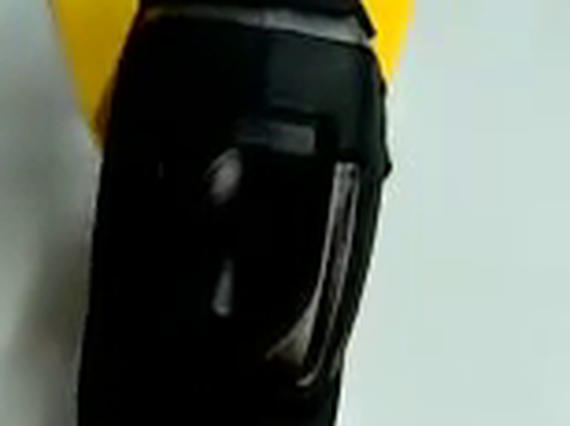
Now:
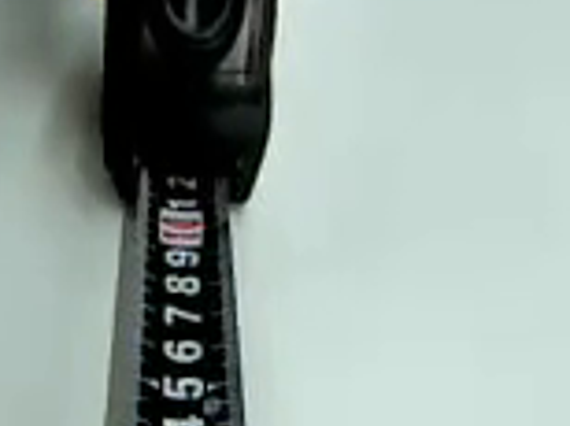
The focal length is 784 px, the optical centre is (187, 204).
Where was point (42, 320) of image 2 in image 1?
out of view
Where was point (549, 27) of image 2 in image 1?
out of view
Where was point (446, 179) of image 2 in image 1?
out of view
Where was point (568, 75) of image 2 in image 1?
out of view
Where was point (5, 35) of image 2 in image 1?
out of view
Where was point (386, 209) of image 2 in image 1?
out of view
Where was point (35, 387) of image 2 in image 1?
out of view
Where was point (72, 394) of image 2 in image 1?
out of view
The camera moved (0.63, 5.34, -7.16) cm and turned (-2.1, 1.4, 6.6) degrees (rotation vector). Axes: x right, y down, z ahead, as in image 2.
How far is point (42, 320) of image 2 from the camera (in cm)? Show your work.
Same point in image 1: out of view, so can't triangulate
Depth ≈ 18.3 cm
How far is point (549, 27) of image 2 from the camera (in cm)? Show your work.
Same point in image 1: out of view, so can't triangulate
Depth ≈ 32.5 cm
